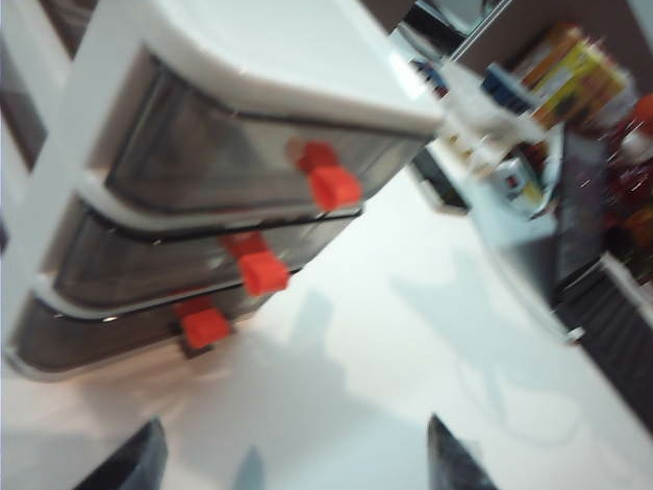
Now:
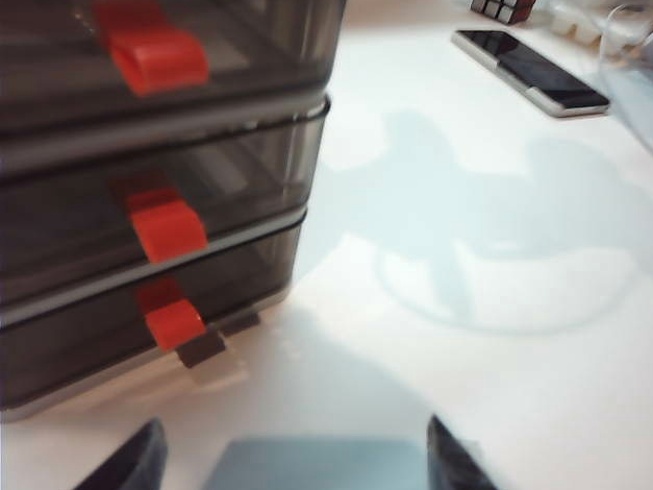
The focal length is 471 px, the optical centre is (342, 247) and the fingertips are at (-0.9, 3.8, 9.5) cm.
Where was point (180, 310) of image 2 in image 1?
[210, 318]
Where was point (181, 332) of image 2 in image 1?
[210, 335]
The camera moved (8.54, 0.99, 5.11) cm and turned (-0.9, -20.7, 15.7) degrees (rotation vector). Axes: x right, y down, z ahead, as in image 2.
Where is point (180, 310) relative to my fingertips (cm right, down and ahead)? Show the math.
Same point in image 1: (210, 318)
Lens distortion: small
Corrected for the turn = (210, 318) rotated by (0.9, 20.7, -15.7) degrees = (404, 318)
Parallax in x = 404 − 180 = 224 px
Pixels from centre = 404 − 342 = 62 px
Depth = (focal length × move right − pixels from centre × move ahead) ÷ parallax = (471 × 8.54 − 62 × 5.11) ÷ 224 = (4022.34 − 316.82) ÷ 224 = 3705.52 ÷ 224 = 16.5 cm
Right of the camera = (x − centre x) × depth ÷ focal length = (180 − 342) × 16.5 ÷ 471 = -5.7 cm
Down from the camera = (y − centre y) × depth ÷ focal length = (310 − 247) × 16.5 ÷ 471 = 2.2 cm
Offset = (right, down, depth) − fingertips = (-5.7, 2.2, 16.5) − (-0.9, 3.8, 9.5) = (-4.8, -1.6, 7.0) cm
Is that point where the fingertips would close? no
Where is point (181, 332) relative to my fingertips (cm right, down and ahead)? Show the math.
Same point in image 1: (210, 335)
Lens distortion: small
Corrected for the turn = (210, 335) rotated by (0.9, 20.7, -15.7) degrees = (408, 334)
Parallax in x = 408 − 181 = 227 px
Pixels from centre = 408 − 342 = 66 px
Depth = (focal length × move right − pixels from centre × move ahead) ÷ parallax = (471 × 8.54 − 66 × 5.11) ÷ 227 = (4022.34 − 337.26) ÷ 227 = 3685.08 ÷ 227 = 16.2 cm
Right of the camera = (x − centre x) × depth ÷ focal length = (181 − 342) × 16.2 ÷ 471 = -5.5 cm
Down from the camera = (y − centre y) × depth ÷ focal length = (332 − 247) × 16.2 ÷ 471 = 2.9 cm
Offset = (right, down, depth) − fingertips = (-5.5, 2.9, 16.2) − (-0.9, 3.8, 9.5) = (-4.6, -0.9, 6.7) cm
Is that point where the fingertips would close? no
